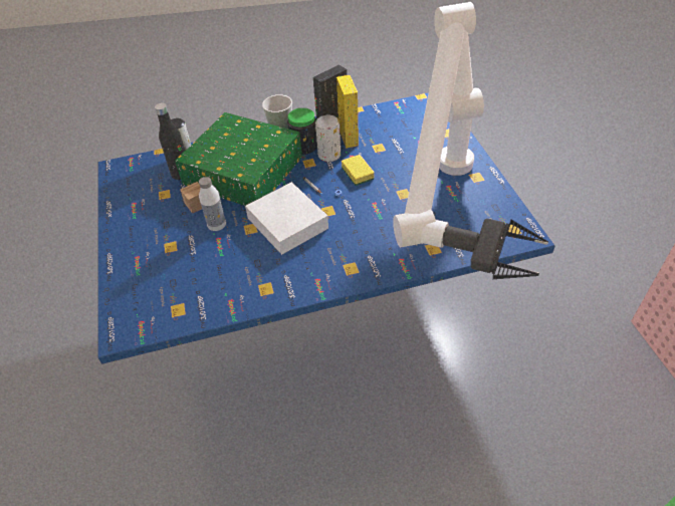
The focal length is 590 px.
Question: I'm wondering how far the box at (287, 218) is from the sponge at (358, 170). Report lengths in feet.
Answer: About 0.9 ft

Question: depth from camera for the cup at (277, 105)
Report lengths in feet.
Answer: About 5.8 ft

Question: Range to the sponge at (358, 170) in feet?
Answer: About 5.4 ft

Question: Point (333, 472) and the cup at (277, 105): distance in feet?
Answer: About 3.7 ft

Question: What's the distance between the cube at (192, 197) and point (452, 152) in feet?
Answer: About 2.3 ft

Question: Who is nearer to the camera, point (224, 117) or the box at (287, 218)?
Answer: The box at (287, 218)

